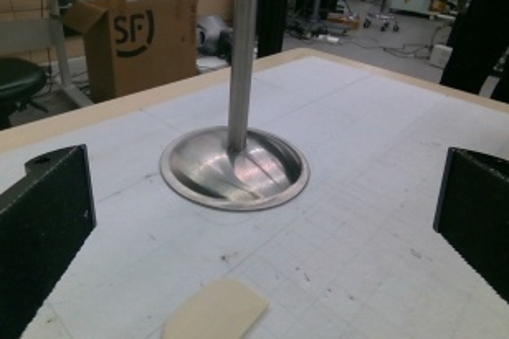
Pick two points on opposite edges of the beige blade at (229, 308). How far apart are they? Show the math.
Actual size ≈ 5.5 cm
Endpoints: (179, 308), (266, 308)
Size in the image = 266 − 179 = 87 px
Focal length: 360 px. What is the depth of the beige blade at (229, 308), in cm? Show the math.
Distance from the camera = focal length × actual size ÷ size in the image = 360 × 5.5 ÷ 87 = 22.8 cm
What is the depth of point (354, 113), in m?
0.497
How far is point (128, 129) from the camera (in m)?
0.417
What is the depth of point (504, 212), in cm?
7.1
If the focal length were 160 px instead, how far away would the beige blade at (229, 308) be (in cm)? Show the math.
Distance from the camera = focal length × actual size ÷ size in the image = 160 × 5.5 ÷ 87 = 10.1 cm
